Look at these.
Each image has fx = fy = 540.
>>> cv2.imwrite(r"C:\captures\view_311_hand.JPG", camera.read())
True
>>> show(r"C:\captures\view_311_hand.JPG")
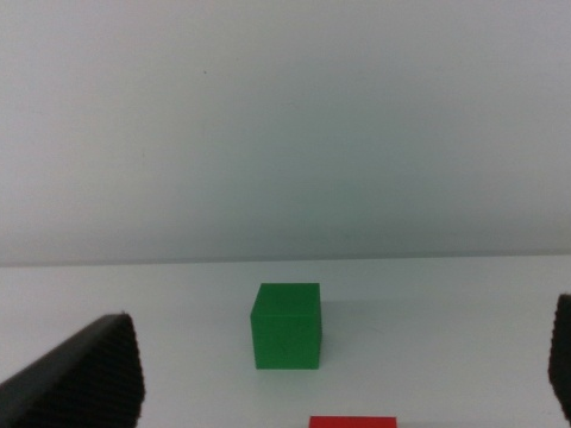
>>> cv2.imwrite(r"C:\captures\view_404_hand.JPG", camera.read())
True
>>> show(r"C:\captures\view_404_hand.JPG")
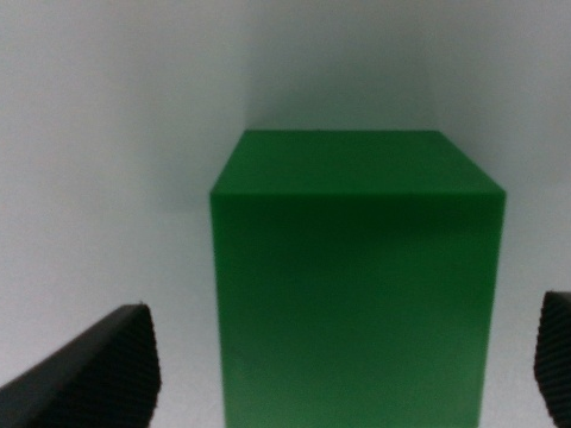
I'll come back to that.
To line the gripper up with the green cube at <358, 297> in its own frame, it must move 1.1 centimeters up.
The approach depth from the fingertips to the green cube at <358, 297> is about 0.9 centimeters.
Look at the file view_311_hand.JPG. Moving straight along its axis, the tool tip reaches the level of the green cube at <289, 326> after 25.9 centimeters.
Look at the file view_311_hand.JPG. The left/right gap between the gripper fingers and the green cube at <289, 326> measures 3.5 centimeters left.
